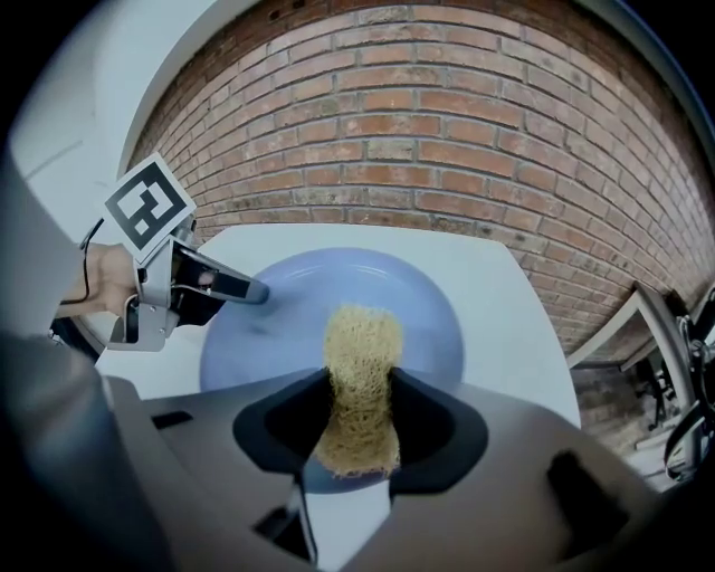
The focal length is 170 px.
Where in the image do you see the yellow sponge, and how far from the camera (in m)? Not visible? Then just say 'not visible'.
(361, 334), 0.094 metres
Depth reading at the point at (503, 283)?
Roughly 0.224 metres
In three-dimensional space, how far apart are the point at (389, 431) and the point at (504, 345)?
Roughly 0.171 metres
